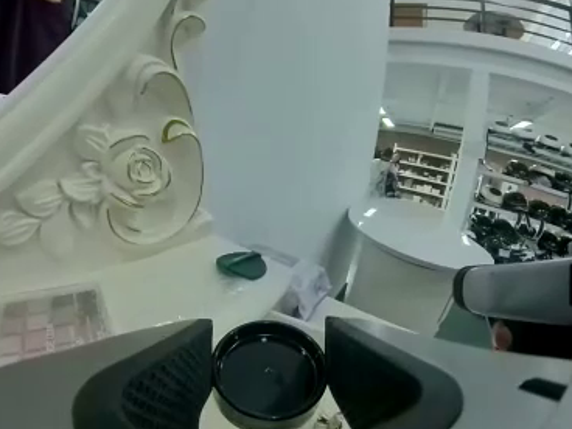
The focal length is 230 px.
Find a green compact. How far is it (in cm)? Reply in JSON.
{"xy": [241, 265], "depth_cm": 24.3}
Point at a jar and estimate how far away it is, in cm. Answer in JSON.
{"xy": [268, 373], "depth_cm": 8.6}
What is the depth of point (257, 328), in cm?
9.6
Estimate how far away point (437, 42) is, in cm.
223.3
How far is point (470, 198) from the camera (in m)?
2.389
